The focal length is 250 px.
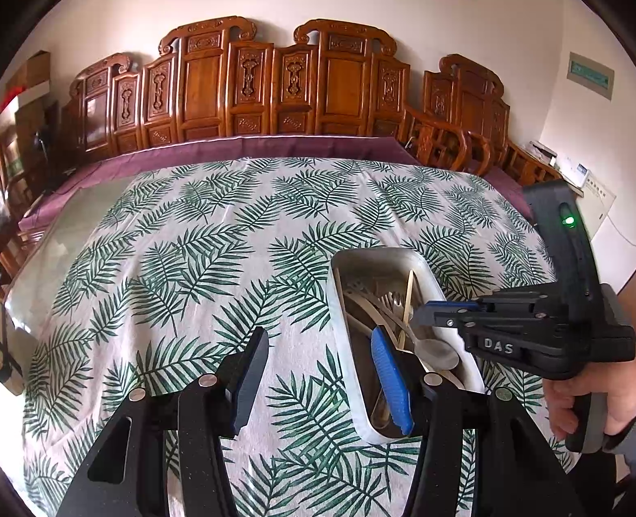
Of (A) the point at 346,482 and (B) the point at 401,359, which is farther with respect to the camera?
(A) the point at 346,482

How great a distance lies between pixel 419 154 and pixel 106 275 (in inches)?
46.96

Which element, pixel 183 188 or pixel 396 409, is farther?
pixel 183 188

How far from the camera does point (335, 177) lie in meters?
0.54

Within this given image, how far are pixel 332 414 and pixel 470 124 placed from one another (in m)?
1.64

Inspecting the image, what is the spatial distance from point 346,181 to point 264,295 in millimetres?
342

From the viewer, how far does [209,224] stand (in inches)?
15.42

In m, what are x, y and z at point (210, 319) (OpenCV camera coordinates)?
(-0.126, 0.070, 0.268)

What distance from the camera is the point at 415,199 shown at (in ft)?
1.68

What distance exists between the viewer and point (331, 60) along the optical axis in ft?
3.11

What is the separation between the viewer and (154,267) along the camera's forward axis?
31.3 centimetres

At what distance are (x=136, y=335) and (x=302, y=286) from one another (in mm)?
223

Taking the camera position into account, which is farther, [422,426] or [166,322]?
[166,322]

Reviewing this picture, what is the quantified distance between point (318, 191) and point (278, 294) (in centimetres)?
26.1

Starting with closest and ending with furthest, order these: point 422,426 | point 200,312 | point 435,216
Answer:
point 422,426
point 200,312
point 435,216

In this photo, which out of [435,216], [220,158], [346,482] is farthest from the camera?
[220,158]

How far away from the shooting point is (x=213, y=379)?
0.08 m

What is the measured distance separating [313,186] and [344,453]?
1.521ft

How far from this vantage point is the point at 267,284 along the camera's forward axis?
0.31 metres

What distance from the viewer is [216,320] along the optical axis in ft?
0.88

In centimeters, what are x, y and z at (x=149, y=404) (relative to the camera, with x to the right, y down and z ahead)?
(-6.0, 5.1, 6.2)

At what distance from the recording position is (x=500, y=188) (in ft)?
3.02

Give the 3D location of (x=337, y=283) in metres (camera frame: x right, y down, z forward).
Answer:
(0.020, 0.025, 0.254)
